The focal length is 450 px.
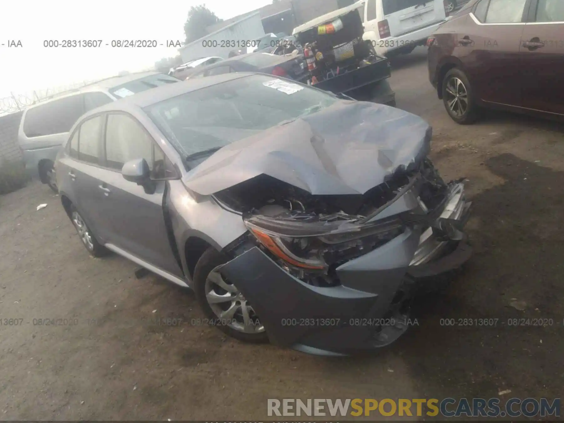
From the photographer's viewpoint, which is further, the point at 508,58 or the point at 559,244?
the point at 508,58

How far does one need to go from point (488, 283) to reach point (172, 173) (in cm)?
233

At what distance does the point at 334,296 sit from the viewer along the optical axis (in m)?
2.42

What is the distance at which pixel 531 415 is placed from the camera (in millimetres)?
2262

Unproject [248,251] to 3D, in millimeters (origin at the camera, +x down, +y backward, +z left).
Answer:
(218, -2495, 183)

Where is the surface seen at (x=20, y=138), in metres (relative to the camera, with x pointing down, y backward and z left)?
(-1.38, -8.54, 4.96)

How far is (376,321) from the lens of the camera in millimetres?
2511

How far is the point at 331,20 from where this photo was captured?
7.57 metres

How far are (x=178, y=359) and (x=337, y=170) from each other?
5.92 ft

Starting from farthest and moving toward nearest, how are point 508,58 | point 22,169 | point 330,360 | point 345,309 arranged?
point 22,169 > point 508,58 > point 330,360 > point 345,309

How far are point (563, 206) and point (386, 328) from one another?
214 centimetres

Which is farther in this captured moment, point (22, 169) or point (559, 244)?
point (22, 169)

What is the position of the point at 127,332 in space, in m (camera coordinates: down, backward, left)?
(1.02, -3.80, 1.30)

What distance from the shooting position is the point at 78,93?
312 inches

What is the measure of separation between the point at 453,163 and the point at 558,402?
3192mm

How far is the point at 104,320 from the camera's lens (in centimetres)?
409

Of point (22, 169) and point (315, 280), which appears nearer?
point (315, 280)

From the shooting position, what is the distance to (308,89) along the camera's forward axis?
13.8 ft

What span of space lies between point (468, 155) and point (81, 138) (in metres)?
4.18

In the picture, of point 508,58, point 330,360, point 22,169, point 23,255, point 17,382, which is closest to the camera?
point 330,360

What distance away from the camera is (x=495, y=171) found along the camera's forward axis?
461cm

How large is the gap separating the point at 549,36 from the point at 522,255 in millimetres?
2343

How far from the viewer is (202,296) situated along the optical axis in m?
3.16
